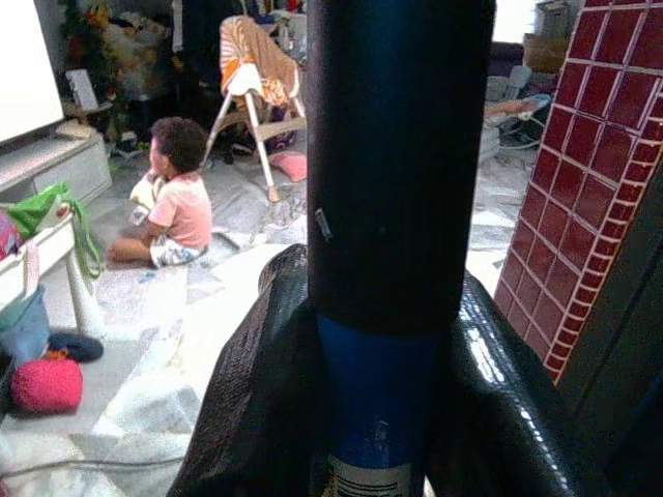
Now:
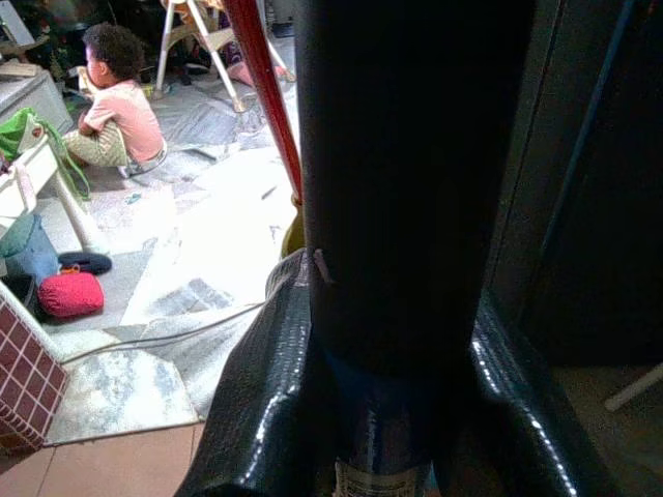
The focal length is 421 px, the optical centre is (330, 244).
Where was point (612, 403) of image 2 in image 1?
out of view
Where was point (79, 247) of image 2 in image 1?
[75, 327]
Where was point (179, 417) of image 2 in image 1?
out of view
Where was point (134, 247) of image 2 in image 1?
[131, 336]
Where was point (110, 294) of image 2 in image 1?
[90, 390]
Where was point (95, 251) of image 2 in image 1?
[90, 334]
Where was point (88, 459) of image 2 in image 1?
out of view
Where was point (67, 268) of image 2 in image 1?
[54, 351]
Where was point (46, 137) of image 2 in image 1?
[70, 216]
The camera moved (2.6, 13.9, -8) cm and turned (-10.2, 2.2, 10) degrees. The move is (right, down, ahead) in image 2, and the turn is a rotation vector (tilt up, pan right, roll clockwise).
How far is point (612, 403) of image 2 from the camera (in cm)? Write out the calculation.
Same point in image 1: out of view, so can't triangulate
Depth by eye ≈ 87.0 cm
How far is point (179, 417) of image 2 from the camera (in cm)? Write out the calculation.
Same point in image 1: out of view, so can't triangulate
Depth by eye ≈ 88.1 cm
